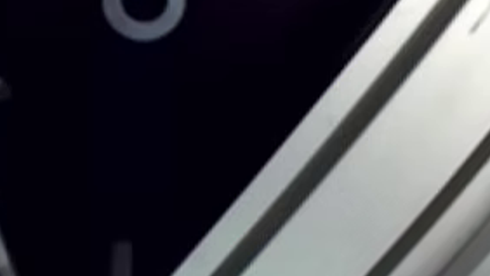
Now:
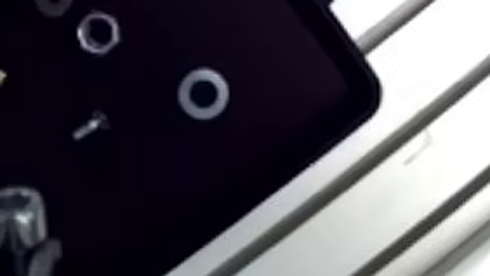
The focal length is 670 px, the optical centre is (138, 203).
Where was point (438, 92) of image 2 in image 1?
out of view
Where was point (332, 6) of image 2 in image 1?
out of view
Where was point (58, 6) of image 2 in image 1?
out of view
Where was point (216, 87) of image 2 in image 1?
out of view
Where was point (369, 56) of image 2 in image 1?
out of view
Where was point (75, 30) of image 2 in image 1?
out of view
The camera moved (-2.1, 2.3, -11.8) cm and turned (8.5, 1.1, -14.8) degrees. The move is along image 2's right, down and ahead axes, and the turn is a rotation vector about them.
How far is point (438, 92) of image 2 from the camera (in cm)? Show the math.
Match in image 1: out of view, so can't triangulate
Depth by eye ≈ 31.1 cm
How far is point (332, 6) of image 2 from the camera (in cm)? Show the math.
Match in image 1: out of view, so can't triangulate
Depth by eye ≈ 30.0 cm
